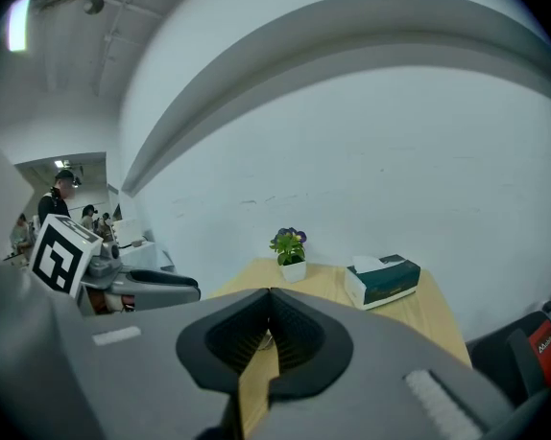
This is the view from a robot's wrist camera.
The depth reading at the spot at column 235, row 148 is 51.9 cm.
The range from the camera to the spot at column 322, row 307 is 7.7 cm.
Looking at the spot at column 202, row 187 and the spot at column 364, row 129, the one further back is the spot at column 202, row 187.
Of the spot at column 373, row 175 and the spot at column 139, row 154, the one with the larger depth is the spot at column 139, row 154.
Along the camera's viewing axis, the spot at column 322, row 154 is 38.6 cm out.
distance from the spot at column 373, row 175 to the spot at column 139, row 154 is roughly 137.3 cm
